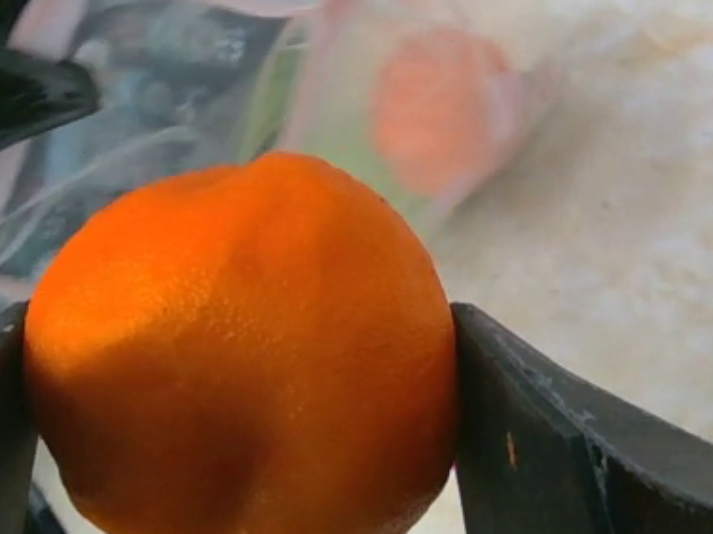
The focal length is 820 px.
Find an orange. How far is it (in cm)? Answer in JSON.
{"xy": [239, 330], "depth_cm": 11.0}
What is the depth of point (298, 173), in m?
0.126
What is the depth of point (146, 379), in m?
0.111
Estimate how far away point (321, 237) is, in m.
0.118
